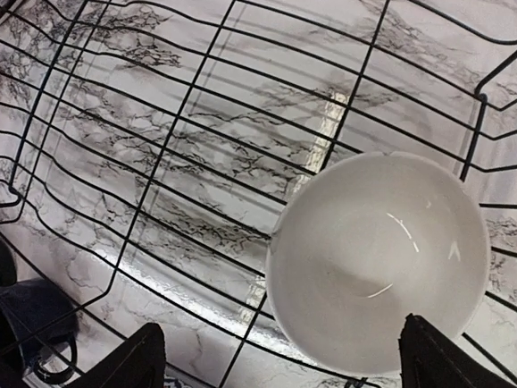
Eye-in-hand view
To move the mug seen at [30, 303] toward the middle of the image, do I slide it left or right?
right
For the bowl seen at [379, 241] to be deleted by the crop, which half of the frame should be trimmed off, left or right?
right
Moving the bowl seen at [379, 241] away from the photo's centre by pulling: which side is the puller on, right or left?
right
